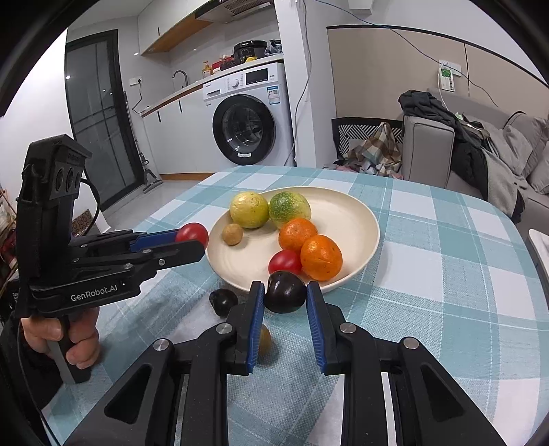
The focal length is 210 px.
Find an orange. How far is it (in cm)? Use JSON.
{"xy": [321, 254], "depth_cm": 17.7}
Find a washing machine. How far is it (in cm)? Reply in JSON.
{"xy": [246, 103], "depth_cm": 107.5}
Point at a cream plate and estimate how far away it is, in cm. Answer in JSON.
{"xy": [338, 215], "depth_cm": 27.5}
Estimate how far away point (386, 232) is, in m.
0.25
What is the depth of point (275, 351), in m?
0.15
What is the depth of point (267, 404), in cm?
11.5
